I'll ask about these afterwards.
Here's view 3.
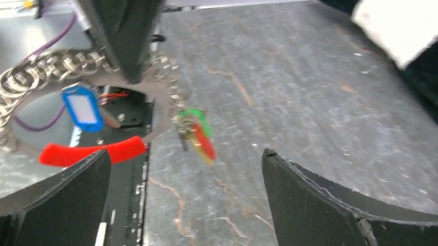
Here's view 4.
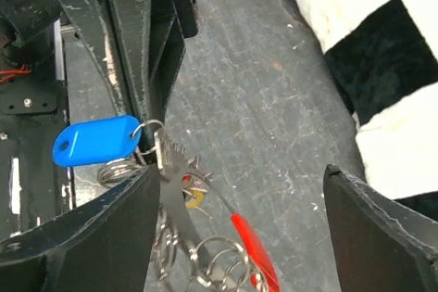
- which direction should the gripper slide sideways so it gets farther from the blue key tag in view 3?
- Right
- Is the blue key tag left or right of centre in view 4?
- Left
